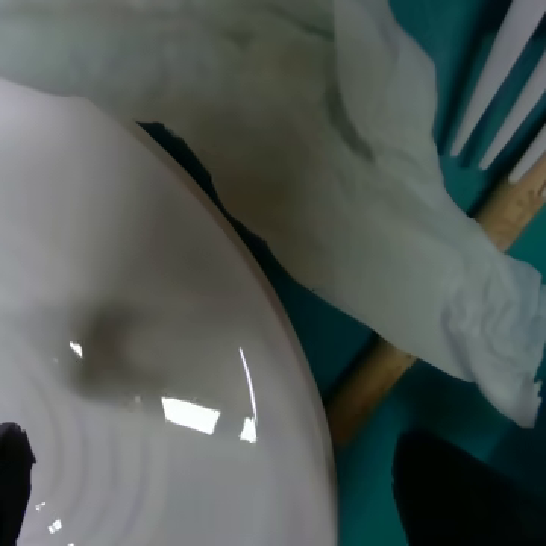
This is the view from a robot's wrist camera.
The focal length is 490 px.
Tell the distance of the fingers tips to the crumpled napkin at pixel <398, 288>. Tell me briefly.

From the end effector fingertips to the crumpled napkin at pixel <398, 288> it is 4.7 cm.

